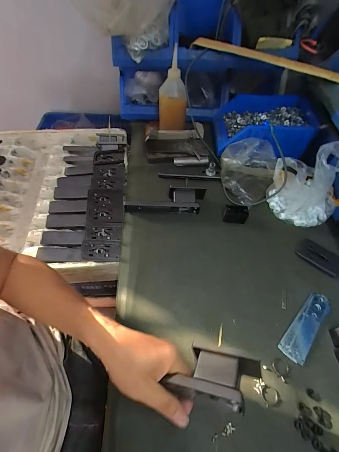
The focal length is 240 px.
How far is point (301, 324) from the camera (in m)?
0.430
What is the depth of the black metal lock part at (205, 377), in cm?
29.0
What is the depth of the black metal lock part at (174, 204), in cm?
55.3
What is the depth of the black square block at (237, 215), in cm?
54.4
